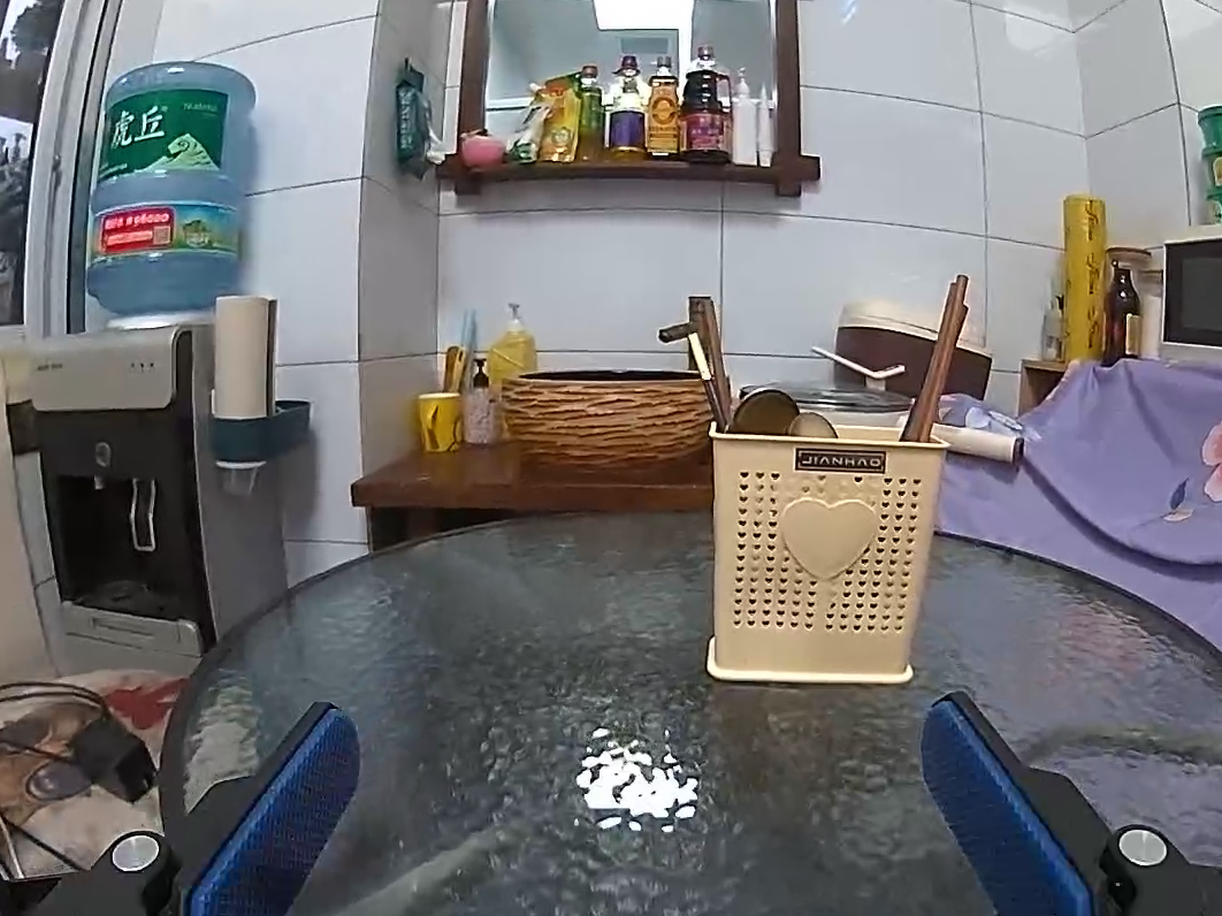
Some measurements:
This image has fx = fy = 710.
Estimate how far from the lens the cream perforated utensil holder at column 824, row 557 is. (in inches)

Roughly 16.1 in from the viewpoint.

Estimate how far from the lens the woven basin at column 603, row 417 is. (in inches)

Roughly 40.5 in from the viewpoint.

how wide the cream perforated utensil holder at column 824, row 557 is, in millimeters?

It measures about 131 mm.

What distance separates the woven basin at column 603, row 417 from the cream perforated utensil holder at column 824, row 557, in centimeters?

About 65.9 cm.

